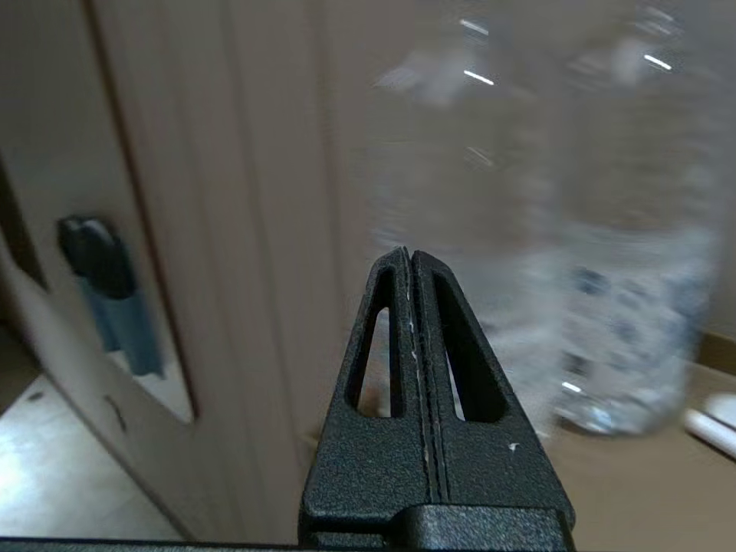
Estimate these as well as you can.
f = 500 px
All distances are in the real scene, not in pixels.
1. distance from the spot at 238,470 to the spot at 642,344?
Approx. 83.7 cm
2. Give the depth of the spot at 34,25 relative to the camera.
Approx. 75.1 cm
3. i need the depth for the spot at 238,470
Approx. 88.8 cm
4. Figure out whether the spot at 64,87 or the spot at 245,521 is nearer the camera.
The spot at 64,87
